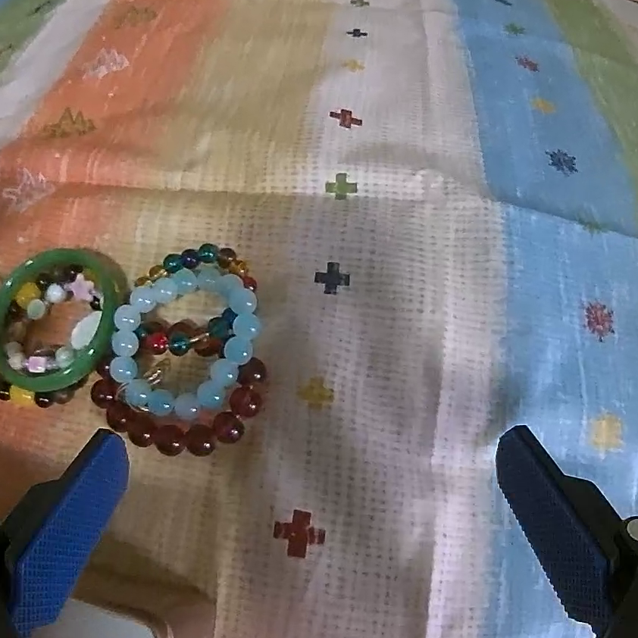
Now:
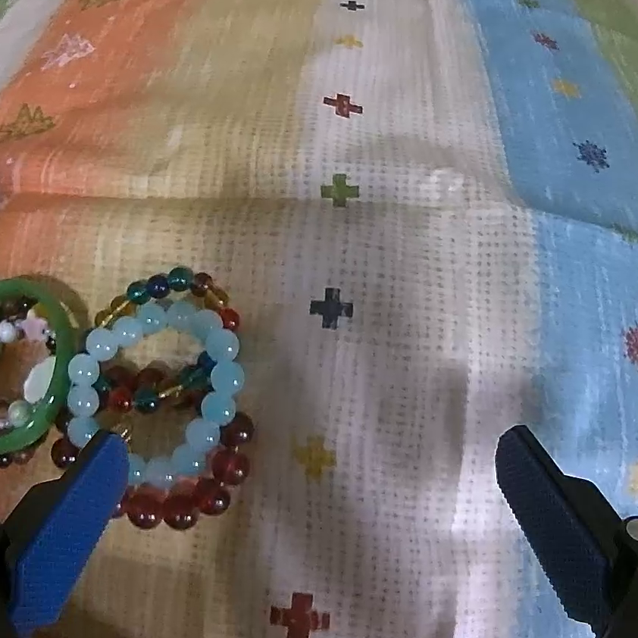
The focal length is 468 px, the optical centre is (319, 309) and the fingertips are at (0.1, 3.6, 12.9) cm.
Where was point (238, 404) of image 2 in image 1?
[254, 350]
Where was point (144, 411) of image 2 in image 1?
[176, 353]
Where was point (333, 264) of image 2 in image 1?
[333, 242]
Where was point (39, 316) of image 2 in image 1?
[87, 279]
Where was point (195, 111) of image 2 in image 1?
[221, 121]
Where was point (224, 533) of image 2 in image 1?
[238, 458]
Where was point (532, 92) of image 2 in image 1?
[511, 108]
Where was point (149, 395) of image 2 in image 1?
[181, 340]
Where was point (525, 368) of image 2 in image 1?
[494, 331]
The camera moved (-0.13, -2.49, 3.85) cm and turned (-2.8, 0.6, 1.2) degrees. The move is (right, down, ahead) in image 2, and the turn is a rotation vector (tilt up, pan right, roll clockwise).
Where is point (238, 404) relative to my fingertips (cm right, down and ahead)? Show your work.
Same point in image 1: (254, 350)
Lens distortion: small
Corrected for the turn = (254, 350) rotated by (2.8, -0.6, -1.2) degrees = (250, 328)
Shift in y = 328 - 404 = -76 px
Pixels from centre = 328 - 309 = 19 px
Depth = (focal length × move down - pixels from centre × move ahead) / shift = (468 × (-2.49) - 19 × 3.85) / (-76) = (-1165.32 - 73.15) / (-76) = -1238.47 / (-76) = 16.3 cm
Right of the camera = (x - centre x) × depth / focal length = (238 - 319) × 16.3 / 468 = -2.8 cm
Down from the camera = (y - centre y) × depth / focal length = (404 - 309) × 16.3 / 468 = 3.3 cm
From the fingertips = (right, down, depth) - fingertips = (-2.8, 3.3, 16.3) - (0.1, 3.6, 12.9) = (-2.9, -0.3, 3.4) cm
Between the fingers? no
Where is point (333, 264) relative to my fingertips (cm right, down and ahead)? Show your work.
Same point in image 1: (333, 242)
Lens distortion: small
Corrected for the turn = (333, 242) rotated by (2.8, -0.6, -1.2) degrees = (327, 218)
Shift in y = 218 - 264 = -46 px
Pixels from centre = 218 - 309 = -91 px
Depth = (focal length × move down - pixels from centre × move ahead) / shift = (468 × (-2.49) - (-91) × 3.85) / (-46) = (-1165.32 - (-350.35)) / (-46) = -814.97 / (-46) = 17.7 cm
Right of the camera = (x - centre x) × depth / focal length = (333 - 319) × 17.7 / 468 = 0.5 cm
Down from the camera = (y - centre y) × depth / focal length = (264 - 309) × 17.7 / 468 = -1.7 cm
From the fingertips = (right, down, depth) - fingertips = (0.5, -1.7, 17.7) - (0.1, 3.6, 12.9) = (0.4, -5.3, 4.8) cm
Between the fingers? no
